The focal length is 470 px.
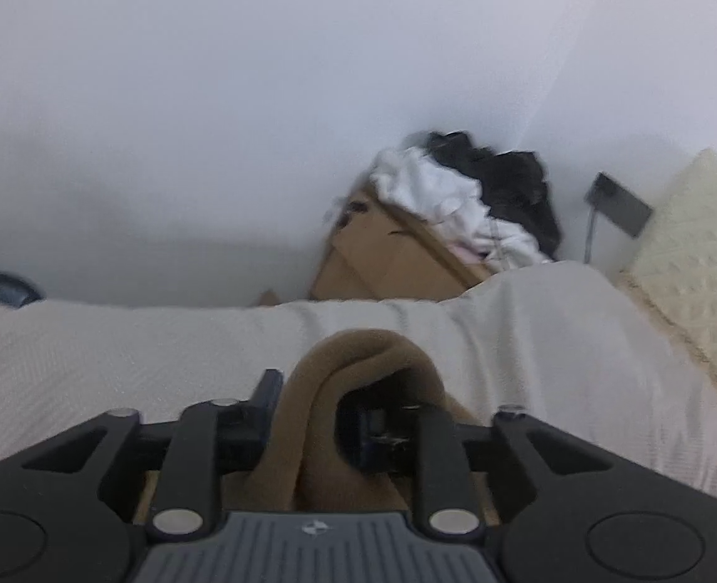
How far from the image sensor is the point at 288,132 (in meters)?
0.927

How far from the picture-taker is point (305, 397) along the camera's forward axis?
10.3 centimetres

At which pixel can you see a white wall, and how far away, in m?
(193, 68), 0.725 m

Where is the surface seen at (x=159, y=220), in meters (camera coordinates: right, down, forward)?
(-0.401, -0.143, 0.890)

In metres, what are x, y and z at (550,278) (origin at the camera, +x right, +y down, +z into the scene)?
(0.268, -0.018, 0.621)

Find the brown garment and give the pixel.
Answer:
(356, 369)

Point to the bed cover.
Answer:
(5,369)

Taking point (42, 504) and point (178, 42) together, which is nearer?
point (42, 504)

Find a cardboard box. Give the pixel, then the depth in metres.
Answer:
[381, 256], 1.125 metres

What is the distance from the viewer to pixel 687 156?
0.901 m

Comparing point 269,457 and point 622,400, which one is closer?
point 269,457

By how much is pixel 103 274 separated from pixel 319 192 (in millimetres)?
519

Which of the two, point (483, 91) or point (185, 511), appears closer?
point (185, 511)

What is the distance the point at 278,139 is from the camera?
923 millimetres

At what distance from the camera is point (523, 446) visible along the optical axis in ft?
0.279

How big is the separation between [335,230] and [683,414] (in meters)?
0.932

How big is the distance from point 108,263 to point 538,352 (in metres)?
0.817

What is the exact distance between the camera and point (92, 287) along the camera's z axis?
0.886m

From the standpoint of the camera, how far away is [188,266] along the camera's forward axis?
100.3 centimetres

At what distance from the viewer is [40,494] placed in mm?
58

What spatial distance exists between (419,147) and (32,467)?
46.20 inches
